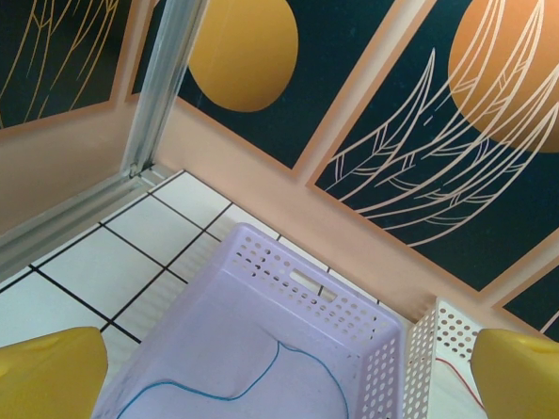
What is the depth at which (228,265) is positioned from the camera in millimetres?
508

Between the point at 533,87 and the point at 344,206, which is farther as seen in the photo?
the point at 344,206

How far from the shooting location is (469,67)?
0.446 metres

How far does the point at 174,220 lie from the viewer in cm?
54.5

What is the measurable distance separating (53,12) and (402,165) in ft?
1.448

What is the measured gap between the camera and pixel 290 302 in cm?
50.8

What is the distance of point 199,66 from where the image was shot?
555 mm

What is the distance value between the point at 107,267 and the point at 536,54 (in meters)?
0.554

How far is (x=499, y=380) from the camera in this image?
0.084m

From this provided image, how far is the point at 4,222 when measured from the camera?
426mm

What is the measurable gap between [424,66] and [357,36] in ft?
0.306

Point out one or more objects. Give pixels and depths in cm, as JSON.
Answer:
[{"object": "lilac basket", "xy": [295, 286], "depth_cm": 49.6}]

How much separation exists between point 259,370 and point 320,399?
0.081 m

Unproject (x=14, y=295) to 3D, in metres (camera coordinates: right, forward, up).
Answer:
(-0.262, 0.367, -0.085)

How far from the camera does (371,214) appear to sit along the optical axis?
0.574 meters

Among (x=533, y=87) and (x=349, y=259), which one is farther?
(x=349, y=259)

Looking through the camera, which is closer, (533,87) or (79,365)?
(79,365)

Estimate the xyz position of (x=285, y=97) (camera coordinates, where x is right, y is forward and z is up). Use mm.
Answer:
(9, 535, 161)
